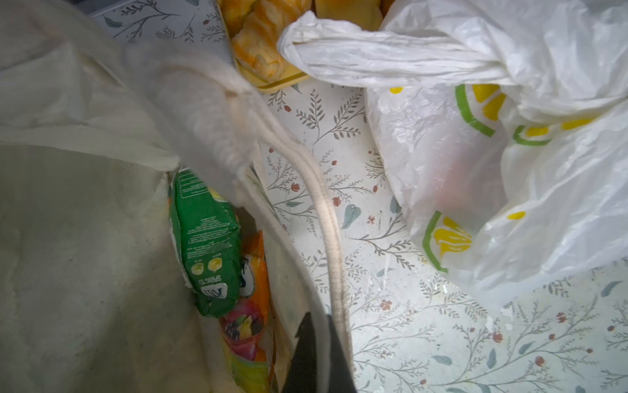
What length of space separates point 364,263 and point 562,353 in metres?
0.266

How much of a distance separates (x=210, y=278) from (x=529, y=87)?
252 millimetres

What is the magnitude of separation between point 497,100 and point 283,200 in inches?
9.14

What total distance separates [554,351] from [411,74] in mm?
374

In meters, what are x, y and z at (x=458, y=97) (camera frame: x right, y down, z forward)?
(0.122, -0.078, 0.190)

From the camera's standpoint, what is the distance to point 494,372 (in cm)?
27.9

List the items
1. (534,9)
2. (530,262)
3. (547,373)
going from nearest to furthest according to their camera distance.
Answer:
(534,9), (530,262), (547,373)

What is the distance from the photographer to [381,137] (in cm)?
21.9

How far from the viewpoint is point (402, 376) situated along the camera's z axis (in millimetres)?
284

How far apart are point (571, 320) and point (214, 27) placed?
1.892 feet

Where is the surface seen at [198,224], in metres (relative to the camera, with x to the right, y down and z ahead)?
(-0.098, 0.023, 0.195)

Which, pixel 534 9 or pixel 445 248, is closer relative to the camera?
pixel 534 9

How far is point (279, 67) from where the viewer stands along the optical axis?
272 mm

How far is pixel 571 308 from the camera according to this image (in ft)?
0.913

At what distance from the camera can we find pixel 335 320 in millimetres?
88

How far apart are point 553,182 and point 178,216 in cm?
26.8

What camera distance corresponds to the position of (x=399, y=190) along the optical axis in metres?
0.259

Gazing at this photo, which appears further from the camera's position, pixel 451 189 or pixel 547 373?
pixel 547 373

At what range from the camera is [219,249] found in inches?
7.63

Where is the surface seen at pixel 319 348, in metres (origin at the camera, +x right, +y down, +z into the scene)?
(0.002, 0.045, 0.071)

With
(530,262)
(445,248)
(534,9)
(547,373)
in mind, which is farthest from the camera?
(547,373)

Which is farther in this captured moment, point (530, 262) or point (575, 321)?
point (575, 321)

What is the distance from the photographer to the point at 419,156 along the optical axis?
222mm
